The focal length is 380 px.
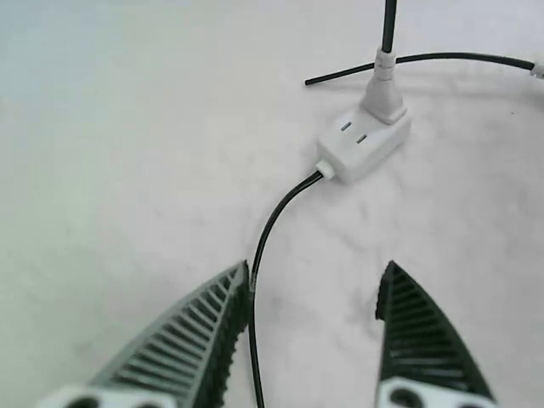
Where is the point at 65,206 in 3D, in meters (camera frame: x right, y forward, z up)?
(-0.136, 0.253, -0.001)

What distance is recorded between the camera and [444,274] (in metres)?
0.182

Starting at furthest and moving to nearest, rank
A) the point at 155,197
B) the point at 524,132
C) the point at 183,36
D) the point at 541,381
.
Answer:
the point at 183,36 → the point at 155,197 → the point at 524,132 → the point at 541,381

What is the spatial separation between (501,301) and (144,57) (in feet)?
0.903

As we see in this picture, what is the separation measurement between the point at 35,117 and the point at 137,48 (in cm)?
9.3

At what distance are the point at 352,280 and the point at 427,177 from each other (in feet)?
0.221

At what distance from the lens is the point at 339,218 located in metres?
0.204

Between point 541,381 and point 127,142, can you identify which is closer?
point 541,381

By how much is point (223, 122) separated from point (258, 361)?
5.70 inches

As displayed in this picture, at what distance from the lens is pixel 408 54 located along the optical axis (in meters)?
0.233

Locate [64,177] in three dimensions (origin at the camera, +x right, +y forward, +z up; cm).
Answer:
(-14.2, 26.2, 1.9)

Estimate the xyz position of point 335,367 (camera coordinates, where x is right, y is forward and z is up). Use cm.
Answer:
(2.9, 17.8, -7.5)

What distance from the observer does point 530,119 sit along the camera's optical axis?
0.654 ft

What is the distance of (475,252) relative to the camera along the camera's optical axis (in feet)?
0.598

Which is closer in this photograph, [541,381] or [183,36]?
[541,381]

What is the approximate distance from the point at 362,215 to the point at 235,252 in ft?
0.235

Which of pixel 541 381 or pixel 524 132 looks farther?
pixel 524 132

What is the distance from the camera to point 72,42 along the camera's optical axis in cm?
31.6

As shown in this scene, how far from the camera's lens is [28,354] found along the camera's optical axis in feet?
0.715

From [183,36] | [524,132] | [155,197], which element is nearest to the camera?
[524,132]

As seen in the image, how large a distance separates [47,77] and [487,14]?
1.045 ft

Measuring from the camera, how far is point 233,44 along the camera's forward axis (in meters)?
0.271

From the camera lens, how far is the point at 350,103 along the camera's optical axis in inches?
9.07
